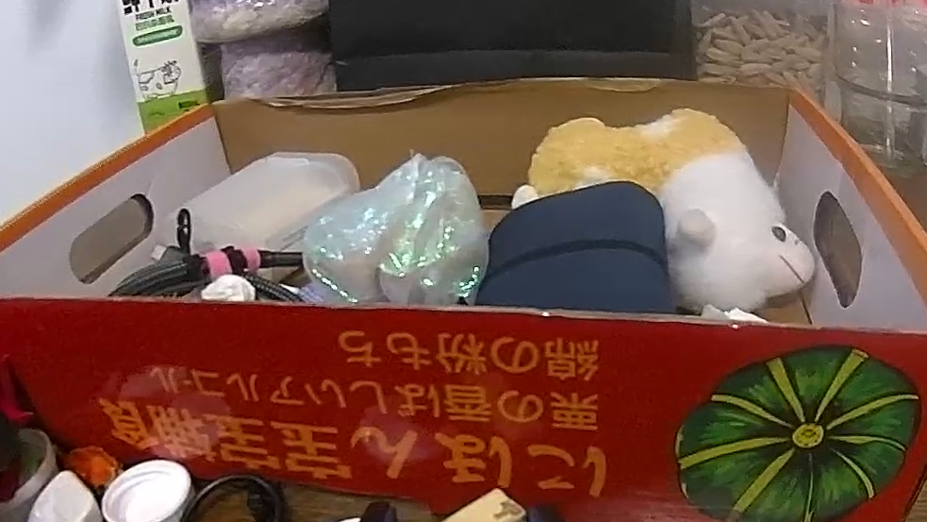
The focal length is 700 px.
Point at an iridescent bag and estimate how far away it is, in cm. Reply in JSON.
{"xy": [403, 241], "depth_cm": 23.8}
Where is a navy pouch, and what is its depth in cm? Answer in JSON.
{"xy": [581, 256], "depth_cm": 23.3}
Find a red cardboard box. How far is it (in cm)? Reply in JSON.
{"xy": [368, 370], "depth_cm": 16.6}
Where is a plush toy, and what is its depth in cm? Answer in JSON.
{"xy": [725, 211], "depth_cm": 24.7}
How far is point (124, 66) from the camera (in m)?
0.69
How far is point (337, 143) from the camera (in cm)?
38.3
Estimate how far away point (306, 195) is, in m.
0.33
